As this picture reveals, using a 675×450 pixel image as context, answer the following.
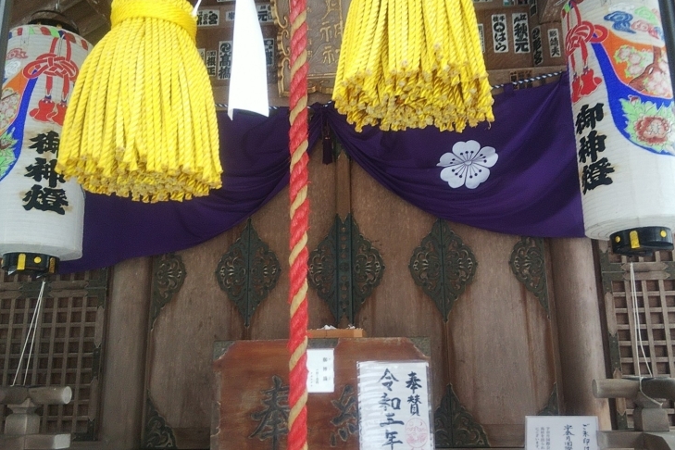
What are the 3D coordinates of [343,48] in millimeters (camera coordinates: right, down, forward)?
(19, -516, 1783)

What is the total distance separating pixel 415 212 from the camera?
376 centimetres

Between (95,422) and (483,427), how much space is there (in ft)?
7.42

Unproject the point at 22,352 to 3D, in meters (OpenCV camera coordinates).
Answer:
(-1.83, 0.74, 3.55)

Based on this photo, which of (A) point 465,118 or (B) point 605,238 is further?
(B) point 605,238

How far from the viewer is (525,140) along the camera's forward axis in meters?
3.47

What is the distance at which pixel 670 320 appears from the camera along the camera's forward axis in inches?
136

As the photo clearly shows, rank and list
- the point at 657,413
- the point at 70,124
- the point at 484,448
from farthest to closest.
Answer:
the point at 484,448
the point at 657,413
the point at 70,124

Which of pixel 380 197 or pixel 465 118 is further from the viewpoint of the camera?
pixel 380 197

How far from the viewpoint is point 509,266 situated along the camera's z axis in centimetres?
362

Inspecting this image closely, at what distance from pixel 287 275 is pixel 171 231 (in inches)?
29.5

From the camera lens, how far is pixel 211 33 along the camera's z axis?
409 centimetres

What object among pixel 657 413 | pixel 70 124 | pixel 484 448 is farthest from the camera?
pixel 484 448

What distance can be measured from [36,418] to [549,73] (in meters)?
3.34

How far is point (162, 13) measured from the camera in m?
1.83

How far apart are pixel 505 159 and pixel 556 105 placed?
44cm

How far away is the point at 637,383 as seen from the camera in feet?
9.11

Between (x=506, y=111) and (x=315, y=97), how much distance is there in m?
1.18

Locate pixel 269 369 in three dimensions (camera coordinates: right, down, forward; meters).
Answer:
(-0.33, 0.72, 3.02)

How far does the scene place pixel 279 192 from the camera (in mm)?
3799

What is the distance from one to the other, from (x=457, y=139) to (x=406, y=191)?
0.43 meters

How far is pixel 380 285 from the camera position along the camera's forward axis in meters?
3.67

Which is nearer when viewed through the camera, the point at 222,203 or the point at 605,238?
the point at 605,238
